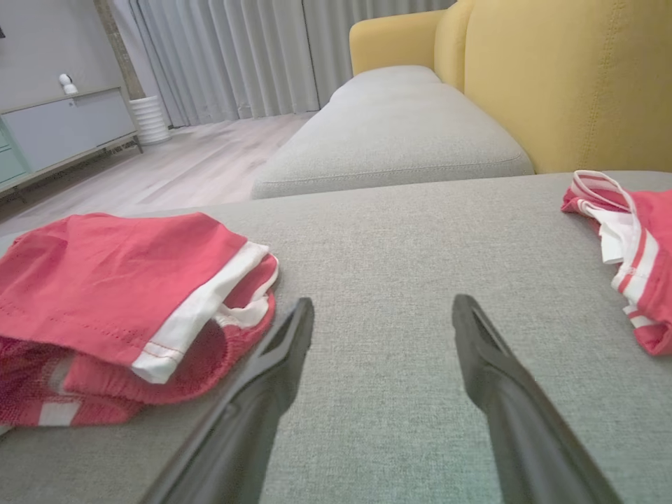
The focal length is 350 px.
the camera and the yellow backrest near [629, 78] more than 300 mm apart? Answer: Yes
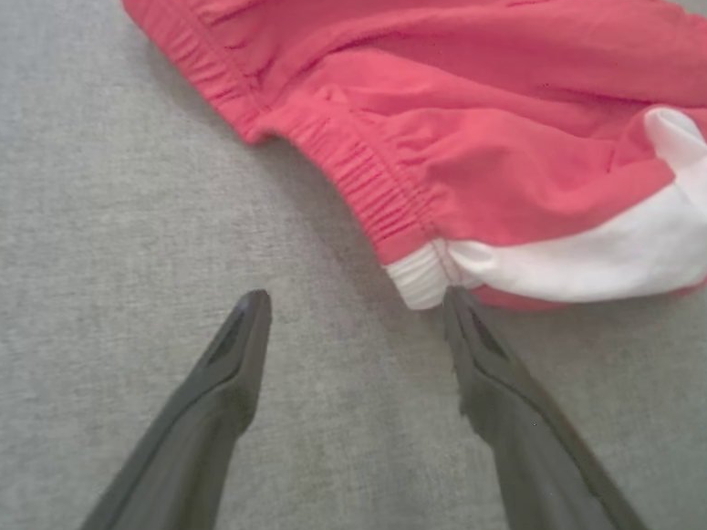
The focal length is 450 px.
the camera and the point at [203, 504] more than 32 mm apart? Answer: Yes
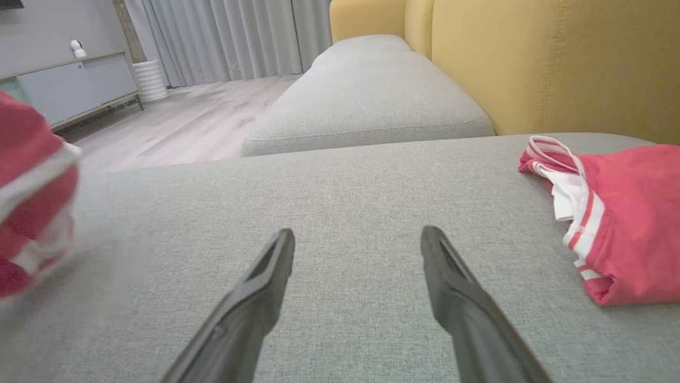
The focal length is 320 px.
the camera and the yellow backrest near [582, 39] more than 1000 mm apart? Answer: No
